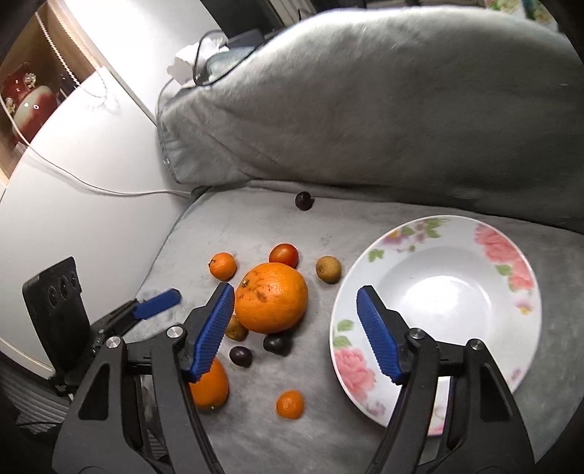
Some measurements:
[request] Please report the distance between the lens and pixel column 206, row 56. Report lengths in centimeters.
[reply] It's about 23.0 centimeters away.
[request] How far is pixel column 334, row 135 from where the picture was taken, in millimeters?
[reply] The depth is 195 millimeters.
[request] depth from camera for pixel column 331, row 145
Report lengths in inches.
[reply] 8.2 inches or so.
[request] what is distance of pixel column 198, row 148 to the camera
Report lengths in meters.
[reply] Roughly 0.370 meters.
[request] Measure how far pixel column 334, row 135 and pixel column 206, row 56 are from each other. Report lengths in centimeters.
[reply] 22.7 centimeters or so.
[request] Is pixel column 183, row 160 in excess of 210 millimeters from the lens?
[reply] Yes.
